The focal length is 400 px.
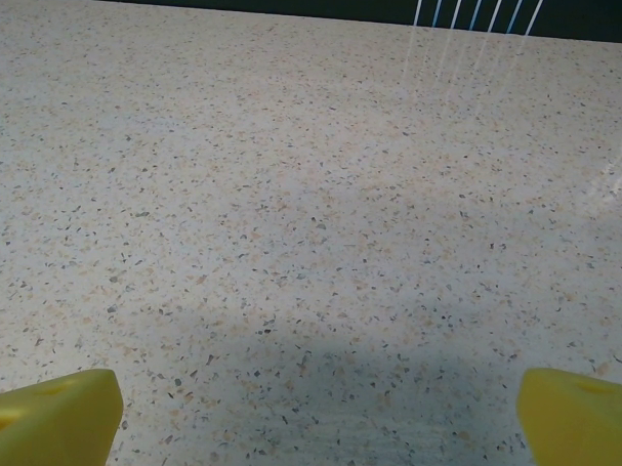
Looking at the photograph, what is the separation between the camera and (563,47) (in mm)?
381

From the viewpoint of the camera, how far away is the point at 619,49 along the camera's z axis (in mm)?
382

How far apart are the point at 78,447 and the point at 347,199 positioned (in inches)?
7.31

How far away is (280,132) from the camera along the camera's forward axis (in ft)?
0.920

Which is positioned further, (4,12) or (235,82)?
(4,12)

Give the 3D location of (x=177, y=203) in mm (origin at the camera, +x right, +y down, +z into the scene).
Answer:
(-77, -17, 233)

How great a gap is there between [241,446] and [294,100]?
239 millimetres

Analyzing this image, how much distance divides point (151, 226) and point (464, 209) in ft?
0.591

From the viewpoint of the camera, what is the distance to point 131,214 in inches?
8.92

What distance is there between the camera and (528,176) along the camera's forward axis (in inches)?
10.18

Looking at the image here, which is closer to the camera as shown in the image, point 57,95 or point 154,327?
point 154,327

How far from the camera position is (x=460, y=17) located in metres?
0.394

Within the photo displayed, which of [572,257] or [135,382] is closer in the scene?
[135,382]

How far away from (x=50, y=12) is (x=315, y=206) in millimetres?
366

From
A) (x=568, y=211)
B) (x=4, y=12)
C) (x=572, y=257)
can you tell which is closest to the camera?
(x=572, y=257)

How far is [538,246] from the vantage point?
22.1 cm

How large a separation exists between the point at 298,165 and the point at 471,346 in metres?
0.147

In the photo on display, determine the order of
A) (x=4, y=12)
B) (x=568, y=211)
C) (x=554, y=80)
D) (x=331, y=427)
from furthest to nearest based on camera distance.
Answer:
(x=4, y=12), (x=554, y=80), (x=568, y=211), (x=331, y=427)

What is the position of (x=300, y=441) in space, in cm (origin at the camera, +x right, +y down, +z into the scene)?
(-0.4, 8.1, 15.3)

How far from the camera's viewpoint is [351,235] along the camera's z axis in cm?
22.1

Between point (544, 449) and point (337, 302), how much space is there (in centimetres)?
11.7

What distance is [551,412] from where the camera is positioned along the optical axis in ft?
0.264

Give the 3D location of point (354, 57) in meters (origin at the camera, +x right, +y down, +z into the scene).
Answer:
(0.038, -0.154, 0.354)
